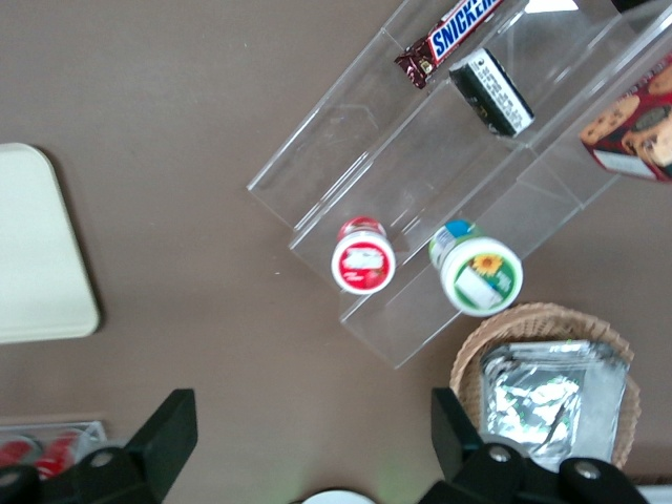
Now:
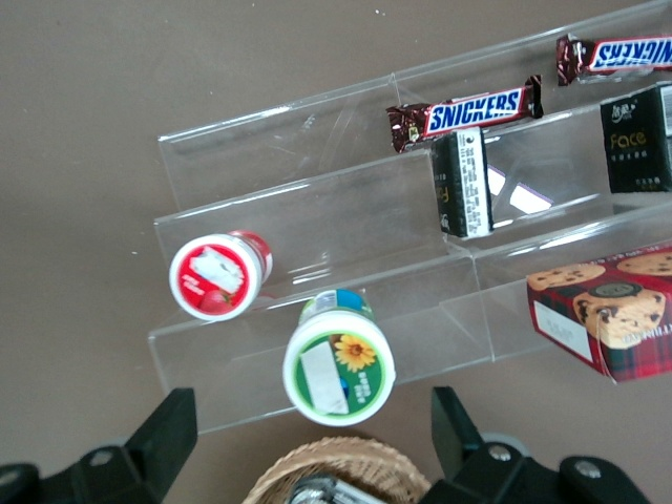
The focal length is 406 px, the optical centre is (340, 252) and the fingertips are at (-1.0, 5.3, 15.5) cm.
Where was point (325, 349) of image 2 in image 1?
[468, 272]
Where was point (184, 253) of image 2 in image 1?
[336, 261]
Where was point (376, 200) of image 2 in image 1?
[430, 140]
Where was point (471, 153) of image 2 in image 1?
[488, 71]
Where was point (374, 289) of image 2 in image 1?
[468, 208]
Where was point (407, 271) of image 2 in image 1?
[486, 183]
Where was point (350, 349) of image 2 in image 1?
[483, 263]
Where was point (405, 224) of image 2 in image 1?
[462, 143]
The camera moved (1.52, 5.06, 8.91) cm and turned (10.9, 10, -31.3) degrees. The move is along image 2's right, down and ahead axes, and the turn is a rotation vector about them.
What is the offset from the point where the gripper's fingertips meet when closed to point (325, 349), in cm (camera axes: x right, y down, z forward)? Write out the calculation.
In image 1: (468, 272)
Lens distortion: small
With the camera's turn undone = (468, 272) rotated by (-10.9, -10, 31.3) degrees = (351, 391)
Disparity in y = 391 - 349 = 42 px
Pixels from centre = 391 - 252 = 139 px
Depth = (focal length · move down - pixels from centre · move ahead) / disparity = (406 · 5.06 - 139 · 8.91) / 42 = (2054.36 - 1238.49) / 42 = 815.87 / 42 = 19.4 cm
Right of the camera = (x - centre x) · depth / focal length = (325 - 340) · 19.4 / 406 = -0.7 cm
Down from the camera = (y - centre y) · depth / focal length = (349 - 252) · 19.4 / 406 = 4.6 cm
Offset = (right, down, depth) - fingertips = (-0.7, 4.6, 19.4) - (-1.0, 5.3, 15.5) = (0.3, -0.7, 3.9) cm
Between the fingers? no
